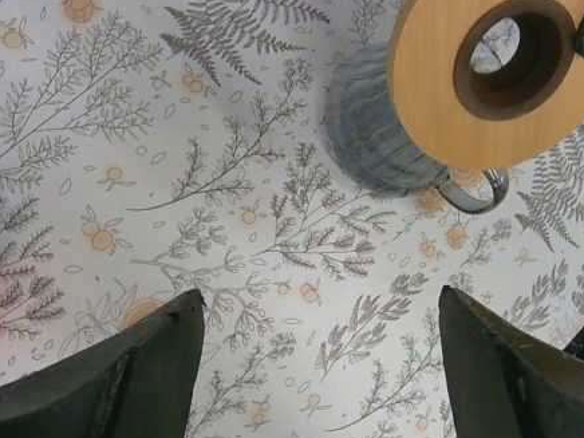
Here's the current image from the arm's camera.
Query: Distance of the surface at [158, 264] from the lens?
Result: 0.342 meters
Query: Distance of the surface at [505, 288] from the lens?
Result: 0.412 meters
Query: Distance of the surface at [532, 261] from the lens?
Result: 0.420 meters
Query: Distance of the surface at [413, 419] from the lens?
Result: 0.383 meters
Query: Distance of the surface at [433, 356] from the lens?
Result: 0.391 meters
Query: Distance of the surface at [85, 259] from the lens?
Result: 0.331 meters
